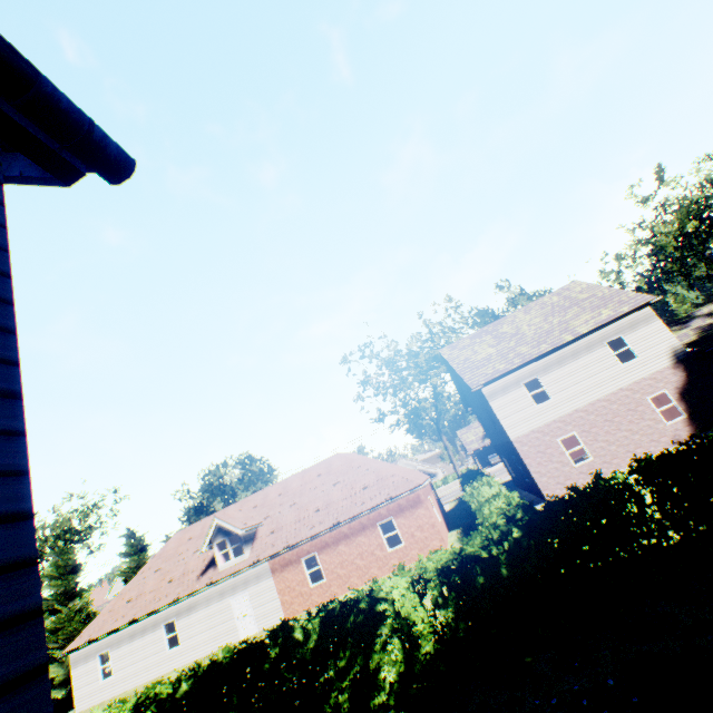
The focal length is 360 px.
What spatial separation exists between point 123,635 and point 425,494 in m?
21.1

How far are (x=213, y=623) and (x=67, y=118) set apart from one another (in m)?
26.8

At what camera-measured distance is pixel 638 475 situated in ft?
26.2

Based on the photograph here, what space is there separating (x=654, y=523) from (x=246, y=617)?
21.9 m

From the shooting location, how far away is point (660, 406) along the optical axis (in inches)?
897

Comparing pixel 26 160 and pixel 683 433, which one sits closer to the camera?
pixel 26 160

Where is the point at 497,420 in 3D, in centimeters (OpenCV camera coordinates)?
(827, 376, 2092)

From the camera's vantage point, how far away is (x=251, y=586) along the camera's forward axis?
21328 millimetres

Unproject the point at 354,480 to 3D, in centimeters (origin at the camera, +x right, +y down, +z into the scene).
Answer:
(-11, 814, 2336)

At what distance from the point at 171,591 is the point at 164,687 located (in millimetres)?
17967

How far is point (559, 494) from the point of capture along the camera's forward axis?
18.6m

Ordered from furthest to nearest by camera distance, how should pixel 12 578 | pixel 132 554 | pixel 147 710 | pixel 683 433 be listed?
pixel 132 554
pixel 683 433
pixel 147 710
pixel 12 578

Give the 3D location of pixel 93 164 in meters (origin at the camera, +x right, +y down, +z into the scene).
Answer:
(-1.80, -1.31, 2.43)

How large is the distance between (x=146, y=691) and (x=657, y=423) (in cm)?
2320

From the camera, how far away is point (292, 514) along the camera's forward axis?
23.6 m

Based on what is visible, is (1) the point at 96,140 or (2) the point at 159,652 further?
(2) the point at 159,652

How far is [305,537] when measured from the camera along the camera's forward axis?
21.1 metres

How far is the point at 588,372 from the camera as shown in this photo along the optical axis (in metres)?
19.8

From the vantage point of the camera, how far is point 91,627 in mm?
23688

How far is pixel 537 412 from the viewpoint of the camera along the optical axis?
19.9 metres

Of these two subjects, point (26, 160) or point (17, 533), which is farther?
point (26, 160)

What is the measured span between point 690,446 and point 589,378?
44.8 feet

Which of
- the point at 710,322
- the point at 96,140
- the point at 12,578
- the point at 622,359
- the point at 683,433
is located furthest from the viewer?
the point at 622,359
